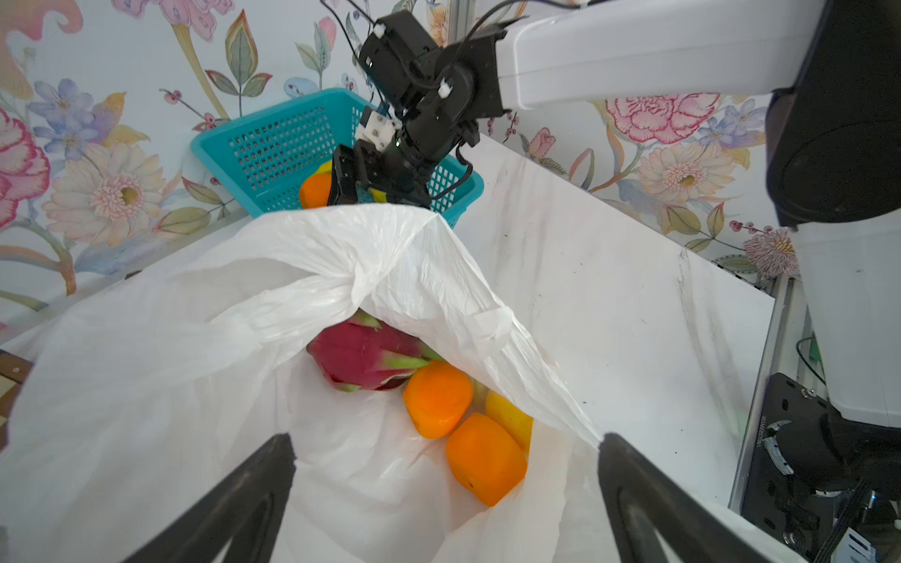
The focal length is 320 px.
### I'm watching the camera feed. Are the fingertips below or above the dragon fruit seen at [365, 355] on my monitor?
below

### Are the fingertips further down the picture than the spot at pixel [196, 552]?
no

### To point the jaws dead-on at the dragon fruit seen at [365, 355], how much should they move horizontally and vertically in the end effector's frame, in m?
left by 0.076 m / down by 0.119 m

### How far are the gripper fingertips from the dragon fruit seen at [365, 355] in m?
0.232 m

